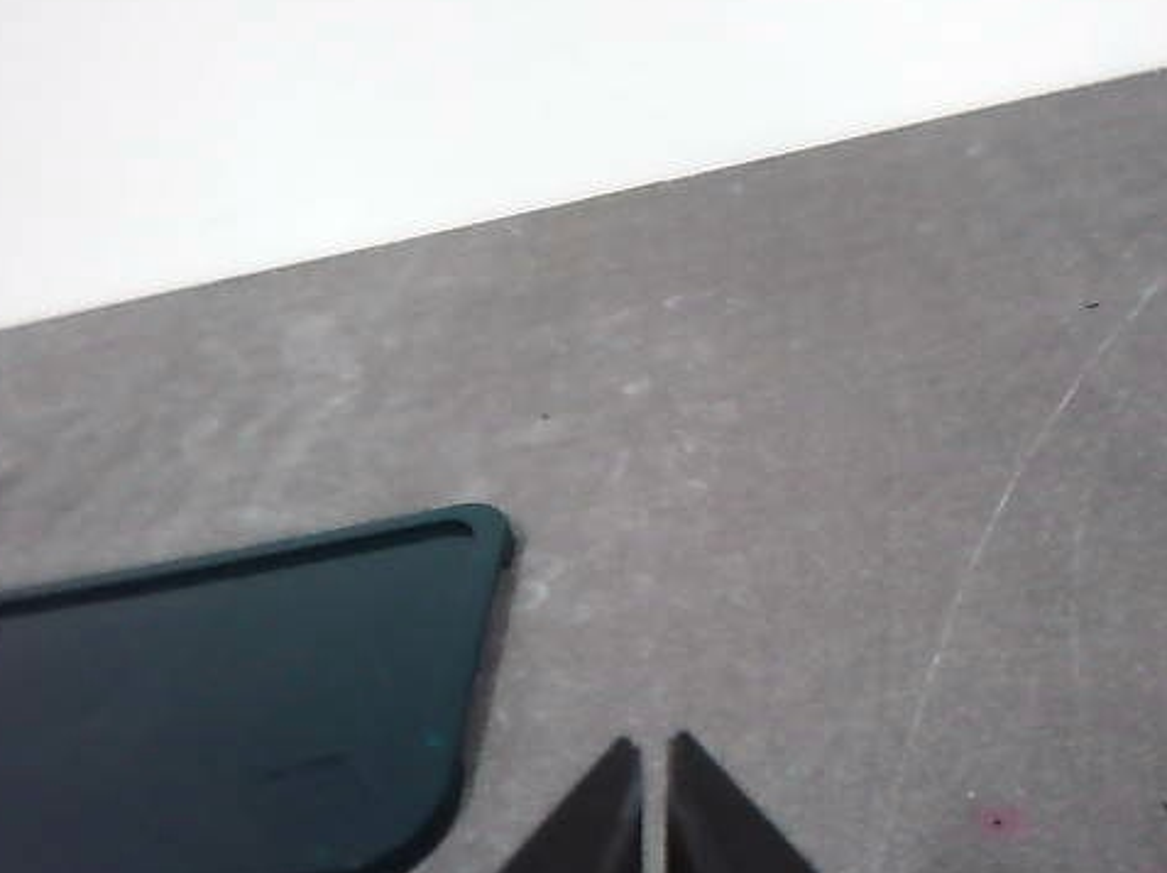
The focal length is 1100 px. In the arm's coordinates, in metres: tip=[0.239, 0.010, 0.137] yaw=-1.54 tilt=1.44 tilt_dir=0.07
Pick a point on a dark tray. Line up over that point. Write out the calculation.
Dark tray: at (167, 717)
Where the gripper would land: below the image
Error right in the image ≈ -0.185 m
Error up in the image ≈ 0.177 m
Image right, in the arm's axes = (cos(yaw), sin(yaw)) = (cos(-1.54), sin(-1.54)) = (0.031, -1.000)
Image up, in the arm's axes = (-sin(yaw), cos(yaw)) = (1.000, 0.031)
Move = error right × image right + error up × image up = -0.185 × (0.031, -1.000) + 0.177 × (1.000, 0.031) = (0.171, 0.190) m
Goal = tip + move = (0.239, 0.010) + (0.171, 0.190) = (0.410, 0.200) m
Length of the move = √(0.171² + 0.190²) = 0.256 m
Lined up to begin with (within 0.02 m)? 0.256 ≥ 0.02, so no
